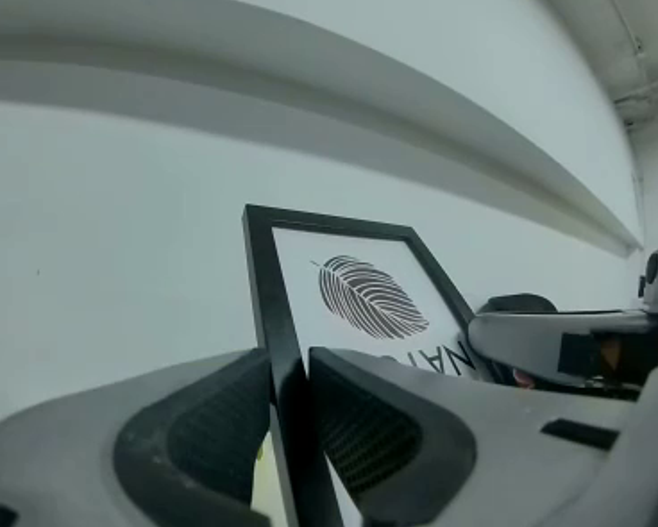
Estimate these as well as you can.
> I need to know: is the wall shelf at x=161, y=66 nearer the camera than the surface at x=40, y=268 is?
No.
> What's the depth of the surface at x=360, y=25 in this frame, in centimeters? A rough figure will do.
Along the camera's viewing axis, the surface at x=360, y=25 is 36 centimeters out.
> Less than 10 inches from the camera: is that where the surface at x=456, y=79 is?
No.
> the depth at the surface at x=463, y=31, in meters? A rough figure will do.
The surface at x=463, y=31 appears at a camera distance of 0.52 meters.
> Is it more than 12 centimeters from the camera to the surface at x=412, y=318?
Yes.
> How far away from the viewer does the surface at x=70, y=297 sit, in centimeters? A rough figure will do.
In this image, the depth of the surface at x=70, y=297 is roughly 31 centimeters.
